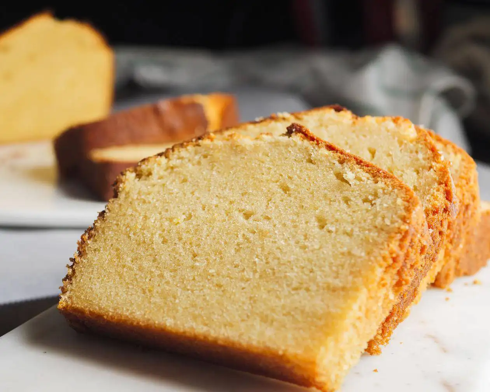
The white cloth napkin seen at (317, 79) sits 83 centimeters from the camera.
